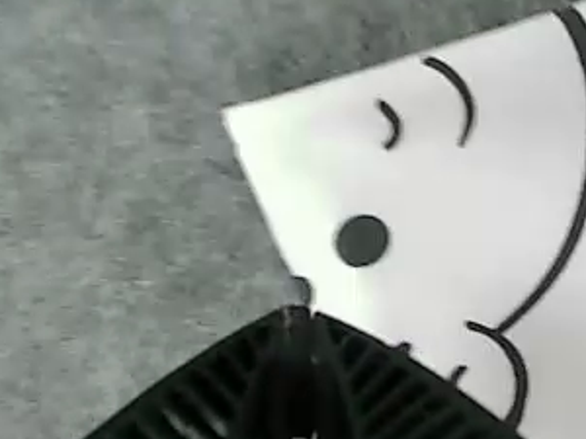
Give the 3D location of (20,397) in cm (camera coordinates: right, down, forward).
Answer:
(-5.8, 3.8, 19.9)

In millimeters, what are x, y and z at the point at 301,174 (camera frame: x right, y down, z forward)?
(2, -9, 180)

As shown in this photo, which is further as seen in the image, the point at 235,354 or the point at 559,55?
the point at 559,55

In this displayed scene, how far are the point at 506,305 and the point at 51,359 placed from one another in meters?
0.097

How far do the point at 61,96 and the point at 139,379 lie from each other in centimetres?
6.3

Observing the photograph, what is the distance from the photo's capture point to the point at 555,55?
0.172 m

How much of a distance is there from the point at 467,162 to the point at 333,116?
1.13 inches

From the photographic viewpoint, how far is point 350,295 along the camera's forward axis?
17.6 cm

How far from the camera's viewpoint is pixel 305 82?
186 millimetres

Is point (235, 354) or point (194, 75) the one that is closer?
point (235, 354)

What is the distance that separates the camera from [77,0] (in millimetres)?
187

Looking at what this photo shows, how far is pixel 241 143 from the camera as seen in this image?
185 mm

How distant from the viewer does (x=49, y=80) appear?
19.0cm

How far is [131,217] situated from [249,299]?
0.100 ft

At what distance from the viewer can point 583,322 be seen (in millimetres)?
174

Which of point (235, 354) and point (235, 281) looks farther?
point (235, 281)

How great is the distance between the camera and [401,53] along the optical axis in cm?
18.4

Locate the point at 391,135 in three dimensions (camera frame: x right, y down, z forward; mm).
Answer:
(20, -17, 175)

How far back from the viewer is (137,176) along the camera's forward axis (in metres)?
0.191

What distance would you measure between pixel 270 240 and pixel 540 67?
0.218 ft

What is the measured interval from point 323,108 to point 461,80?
29 mm
